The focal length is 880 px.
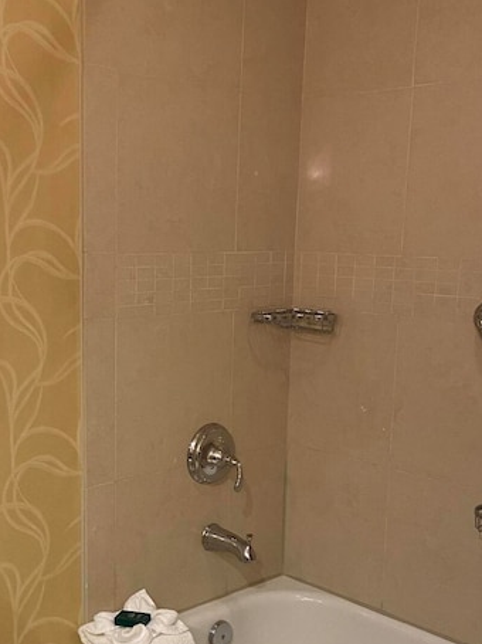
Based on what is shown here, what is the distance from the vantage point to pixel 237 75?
228 cm

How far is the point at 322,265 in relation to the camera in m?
2.48

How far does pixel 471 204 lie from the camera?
7.12ft

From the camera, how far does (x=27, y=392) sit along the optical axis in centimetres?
192

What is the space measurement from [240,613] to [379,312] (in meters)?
0.89

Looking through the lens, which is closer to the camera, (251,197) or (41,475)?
(41,475)

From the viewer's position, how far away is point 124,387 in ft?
6.88

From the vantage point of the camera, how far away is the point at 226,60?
225cm

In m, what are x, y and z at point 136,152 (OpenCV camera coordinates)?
(-0.24, -0.39, 2.07)

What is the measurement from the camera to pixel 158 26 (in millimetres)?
2082

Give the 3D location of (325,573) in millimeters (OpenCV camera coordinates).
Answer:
(244, 724, 2518)

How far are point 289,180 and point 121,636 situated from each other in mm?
1282

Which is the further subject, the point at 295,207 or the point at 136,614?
the point at 295,207

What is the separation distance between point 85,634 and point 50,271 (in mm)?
866

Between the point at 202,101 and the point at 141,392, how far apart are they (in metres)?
0.72

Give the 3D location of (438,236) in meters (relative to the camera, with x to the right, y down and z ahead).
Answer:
(0.48, -0.20, 2.23)

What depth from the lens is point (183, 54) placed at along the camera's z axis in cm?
214

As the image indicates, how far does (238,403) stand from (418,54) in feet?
3.20

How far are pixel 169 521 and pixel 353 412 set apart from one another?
588mm

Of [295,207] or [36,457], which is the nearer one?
[36,457]

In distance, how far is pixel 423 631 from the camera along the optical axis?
2277mm
